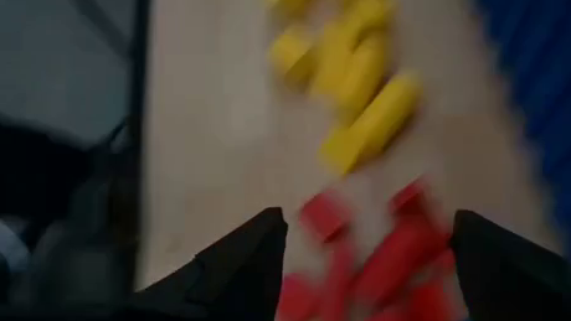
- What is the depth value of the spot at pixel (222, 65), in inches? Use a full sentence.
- Relative to the camera, the spot at pixel (222, 65) sits at a depth of 15.5in.
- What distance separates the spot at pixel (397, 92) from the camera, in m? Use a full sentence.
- Measured from the camera, the spot at pixel (397, 92) is 0.306m away.
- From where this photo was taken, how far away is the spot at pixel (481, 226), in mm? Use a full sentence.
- From where the picture was taken, the spot at pixel (481, 226) is about 89mm away.
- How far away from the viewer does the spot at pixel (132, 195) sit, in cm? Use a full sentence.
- The camera is separated from the spot at pixel (132, 195) by 33.6cm.
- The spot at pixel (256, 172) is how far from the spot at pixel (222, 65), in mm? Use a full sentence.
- The Euclidean distance from the spot at pixel (222, 65) to the spot at pixel (256, 172) measures 120mm.
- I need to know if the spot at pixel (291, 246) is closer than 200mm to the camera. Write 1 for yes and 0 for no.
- 0
